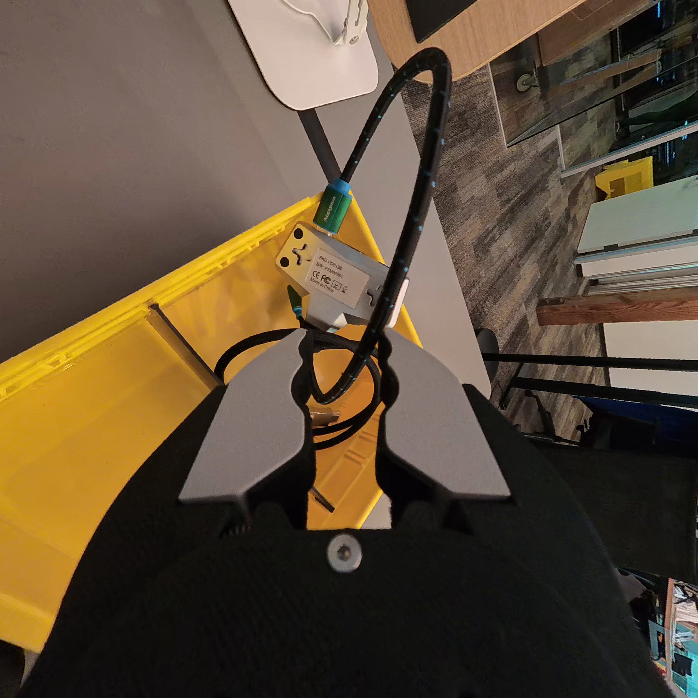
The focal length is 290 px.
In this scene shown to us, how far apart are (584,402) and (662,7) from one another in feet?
15.036

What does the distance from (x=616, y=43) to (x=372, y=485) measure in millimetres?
6051

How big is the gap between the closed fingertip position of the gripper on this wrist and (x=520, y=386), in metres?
2.509

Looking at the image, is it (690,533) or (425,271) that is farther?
(690,533)

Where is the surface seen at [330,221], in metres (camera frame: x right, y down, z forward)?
(-0.013, -0.087, 0.201)

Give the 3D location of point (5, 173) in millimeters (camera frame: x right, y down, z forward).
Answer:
(-200, -102, 170)

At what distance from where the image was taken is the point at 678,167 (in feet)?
12.710

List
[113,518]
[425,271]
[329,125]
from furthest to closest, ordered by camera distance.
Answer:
[425,271] > [329,125] > [113,518]

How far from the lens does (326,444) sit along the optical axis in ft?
0.909

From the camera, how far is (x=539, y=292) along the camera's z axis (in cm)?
266.9

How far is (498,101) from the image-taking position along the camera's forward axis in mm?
2057

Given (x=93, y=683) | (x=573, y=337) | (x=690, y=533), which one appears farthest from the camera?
(x=573, y=337)

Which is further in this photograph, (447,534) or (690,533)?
(690,533)

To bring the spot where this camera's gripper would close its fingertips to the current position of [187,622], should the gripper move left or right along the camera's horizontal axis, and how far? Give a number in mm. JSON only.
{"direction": "left", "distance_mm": 22}

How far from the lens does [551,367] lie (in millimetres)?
2962

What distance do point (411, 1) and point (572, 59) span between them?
4070 mm

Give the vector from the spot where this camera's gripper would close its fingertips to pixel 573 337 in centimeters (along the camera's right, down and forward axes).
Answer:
(259.5, -12.2, 324.3)

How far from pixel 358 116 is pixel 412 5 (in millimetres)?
177

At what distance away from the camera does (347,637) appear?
41 millimetres

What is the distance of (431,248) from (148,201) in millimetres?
352

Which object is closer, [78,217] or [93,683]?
[93,683]

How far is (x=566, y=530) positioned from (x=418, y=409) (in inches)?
1.57

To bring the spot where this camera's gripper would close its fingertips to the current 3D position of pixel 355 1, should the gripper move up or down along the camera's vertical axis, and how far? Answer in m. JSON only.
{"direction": "up", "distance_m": 0.286}

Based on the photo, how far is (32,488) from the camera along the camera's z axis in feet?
0.595

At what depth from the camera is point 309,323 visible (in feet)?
0.743

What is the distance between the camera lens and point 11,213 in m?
0.172

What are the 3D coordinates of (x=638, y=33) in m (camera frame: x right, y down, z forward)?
(3.408, -3.716, 3.447)
